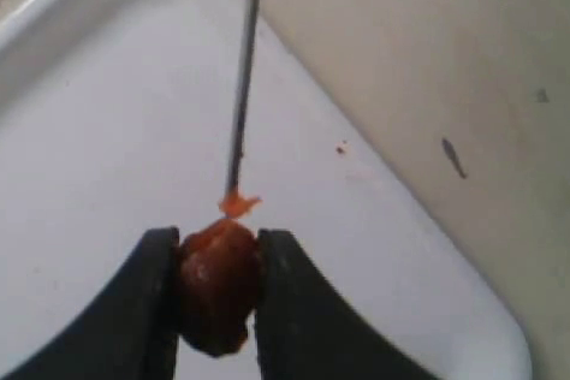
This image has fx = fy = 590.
How much length does the small wrinkled reddish-brown date at column 220, row 261 have in inches? Tell me briefly.
Probably 1 in.
Estimate how far from the lens the small wrinkled reddish-brown date at column 220, row 261 is. In inches, please. Tell me briefly.
That's 4 in.
